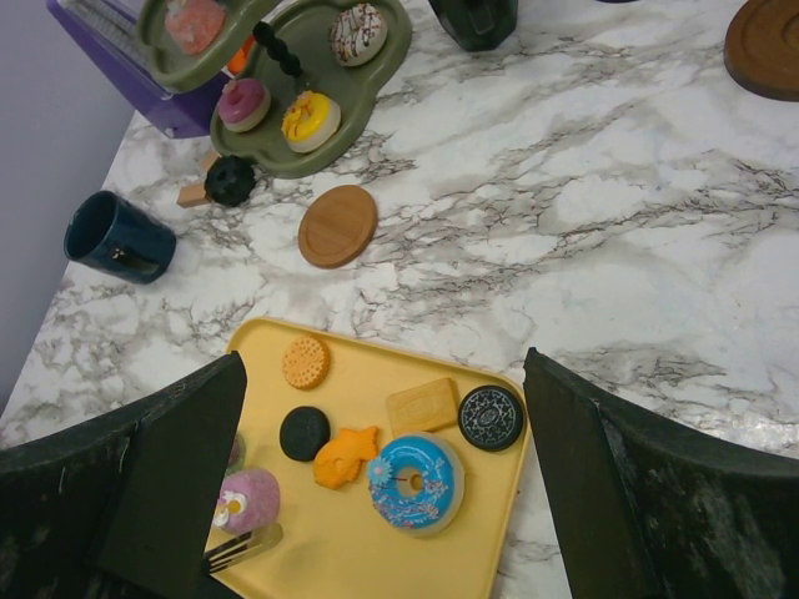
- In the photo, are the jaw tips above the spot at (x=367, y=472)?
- Yes.
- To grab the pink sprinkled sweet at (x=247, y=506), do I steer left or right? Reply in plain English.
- Relative to my fingers, the pink sprinkled sweet at (x=247, y=506) is on my left.
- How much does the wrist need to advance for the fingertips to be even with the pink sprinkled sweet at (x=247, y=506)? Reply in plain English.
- Along the gripper's pointing direction, the pink sprinkled sweet at (x=247, y=506) lies ahead of the fingertips by 4.6 centimeters.
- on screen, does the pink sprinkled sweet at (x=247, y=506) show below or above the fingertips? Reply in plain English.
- The pink sprinkled sweet at (x=247, y=506) appears below the fingertips in the image.
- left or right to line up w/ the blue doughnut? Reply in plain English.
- To center on the blue doughnut, the arm must translate right.
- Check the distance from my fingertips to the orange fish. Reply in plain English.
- Straight-line range from the fingertips to the orange fish: 26.0 centimeters.
